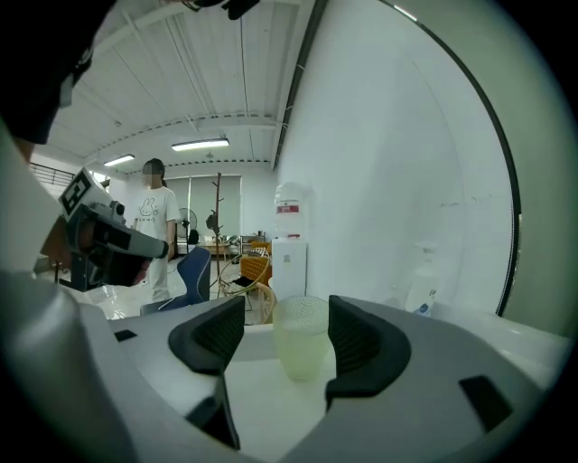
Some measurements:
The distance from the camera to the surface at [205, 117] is 5.7 feet.
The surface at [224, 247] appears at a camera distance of 11.6 feet.
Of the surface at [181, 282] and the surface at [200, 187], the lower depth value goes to the surface at [181, 282].
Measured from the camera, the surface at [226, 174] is 12.0 feet away.
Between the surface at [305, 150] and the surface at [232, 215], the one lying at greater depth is the surface at [232, 215].
